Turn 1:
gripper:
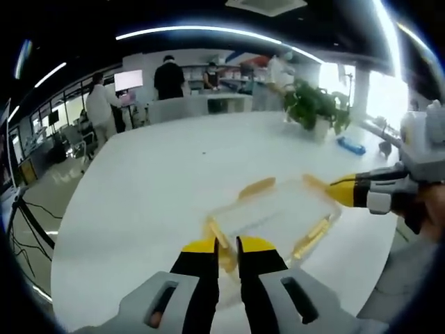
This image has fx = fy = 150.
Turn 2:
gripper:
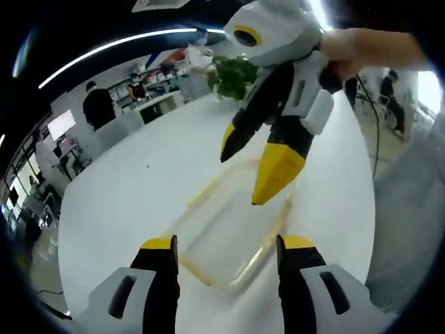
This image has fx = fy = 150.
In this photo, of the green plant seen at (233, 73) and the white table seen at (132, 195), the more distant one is the green plant.
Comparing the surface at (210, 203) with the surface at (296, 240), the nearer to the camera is the surface at (296, 240).
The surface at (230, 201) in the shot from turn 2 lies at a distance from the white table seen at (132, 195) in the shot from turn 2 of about 266 millimetres.
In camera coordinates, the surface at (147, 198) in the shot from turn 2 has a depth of 313 millimetres.
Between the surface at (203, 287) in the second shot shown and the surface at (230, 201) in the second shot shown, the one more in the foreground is the surface at (203, 287) in the second shot shown.
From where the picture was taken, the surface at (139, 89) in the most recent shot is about 2932 millimetres away.
